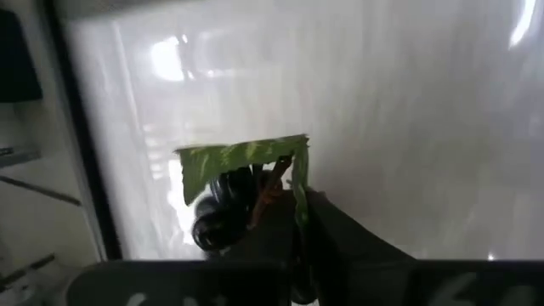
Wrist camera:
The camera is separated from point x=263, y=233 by 0.071 meters.
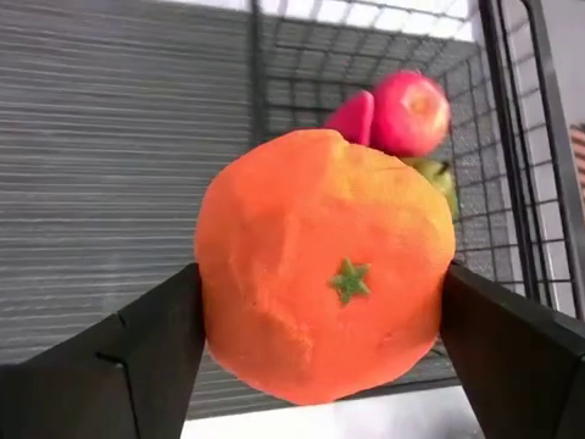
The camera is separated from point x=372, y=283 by 0.091 meters.
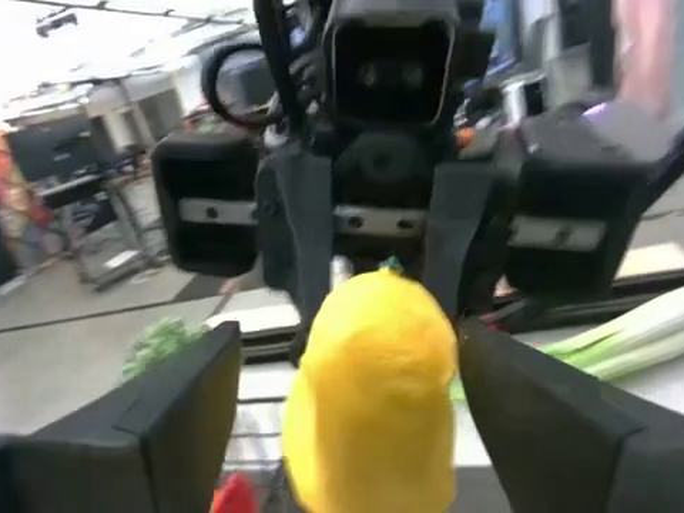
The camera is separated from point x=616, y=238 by 0.182 meters.
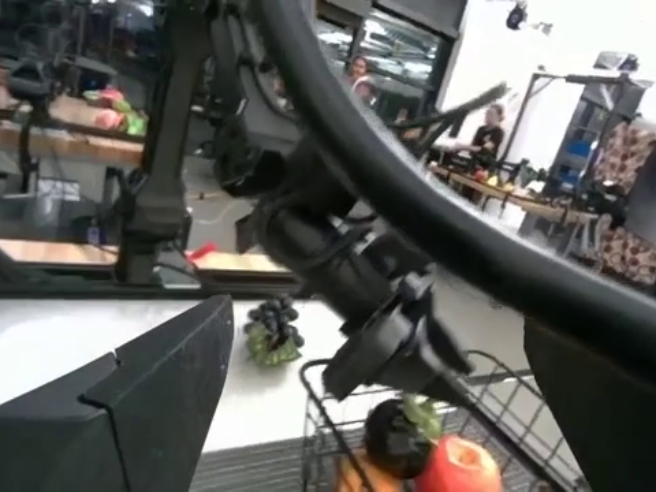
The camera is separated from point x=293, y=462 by 0.421 meters.
